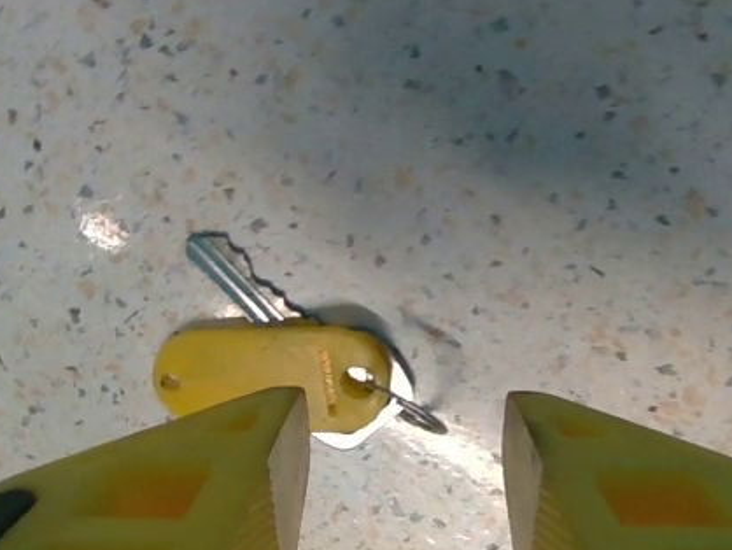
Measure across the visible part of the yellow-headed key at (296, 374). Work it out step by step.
True size ≈ 4.7 cm
Endpoints: (155, 358), (385, 384)
Size in the image = √((385 - 155)² + (384 - 358)²) = 231 px
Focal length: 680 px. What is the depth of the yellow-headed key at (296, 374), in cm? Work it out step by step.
Distance from the camera = focal length × true size / size in the image = 680 × 4.7 / 231 = 13.8 cm
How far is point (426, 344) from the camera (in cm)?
13.4
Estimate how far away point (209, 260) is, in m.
0.134
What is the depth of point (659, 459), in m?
0.070
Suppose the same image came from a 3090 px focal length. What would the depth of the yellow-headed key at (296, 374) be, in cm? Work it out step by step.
Distance from the camera = focal length × true size / size in the image = 3090 × 4.7 / 231 = 62.9 cm
